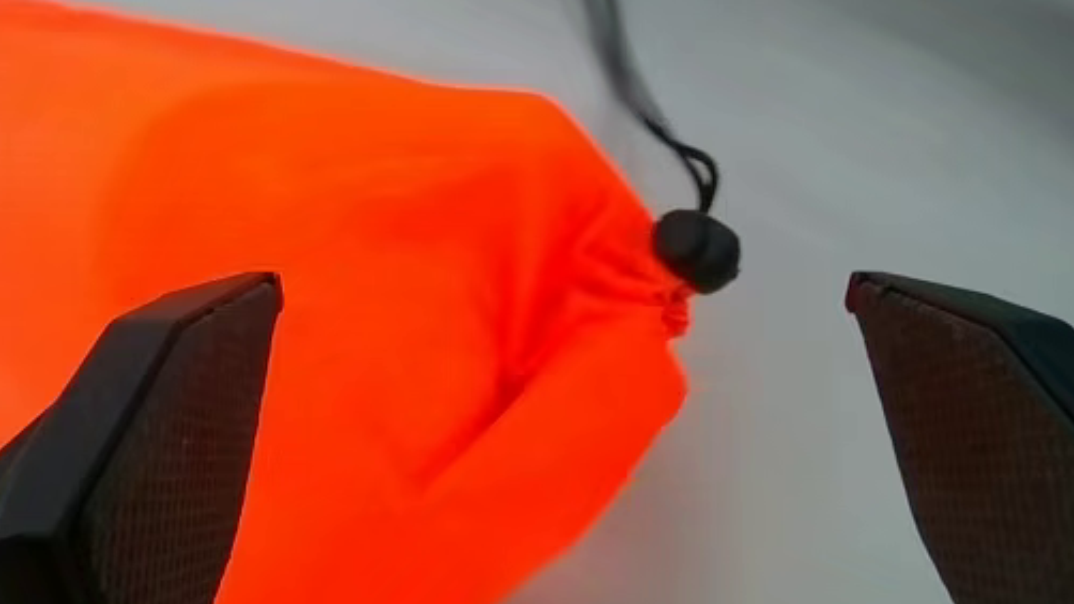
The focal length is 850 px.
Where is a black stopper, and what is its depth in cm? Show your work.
Location: (698, 249)
Opposite edges: (662, 220), (735, 277)
Apparent size = sqrt((735 - 662)^2 + (277 - 220)^2) = 93 px
Real size: about 1.7 cm
Distance from the camera = focal length * real size / apparent size = 850 * 1.7 / 93 = 15.5 cm
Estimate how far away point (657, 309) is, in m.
0.15
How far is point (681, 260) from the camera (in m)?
0.15
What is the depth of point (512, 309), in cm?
15.5
